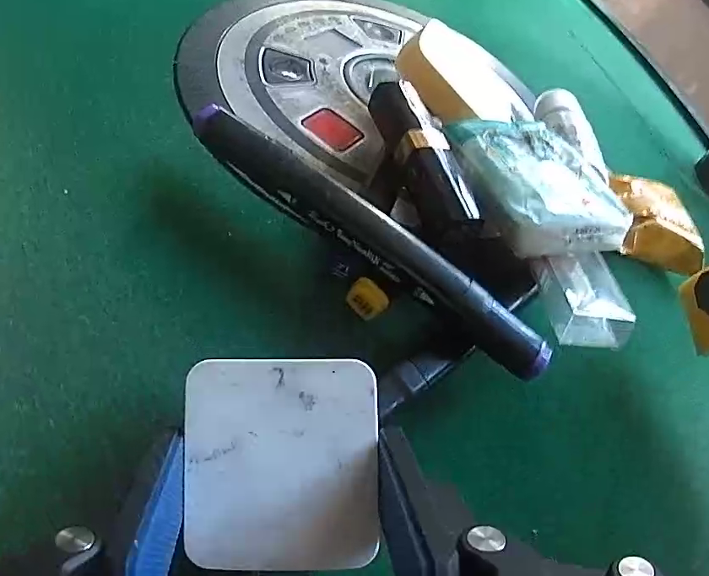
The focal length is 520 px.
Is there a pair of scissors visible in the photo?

No, there are no scissors visible.

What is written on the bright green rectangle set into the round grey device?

The bright rectangle is red, not green.

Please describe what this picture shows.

A cluttered group of small items, including markers, a plastic-wrapped packet and a round grey device, lies on a green surface in front of a gripper.

The black marker seen at x=386, y=240 vs the point seen at x=282, y=459, which is nearer the lens?

point seen at x=282, y=459

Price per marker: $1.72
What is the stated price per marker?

$1.72 per marker

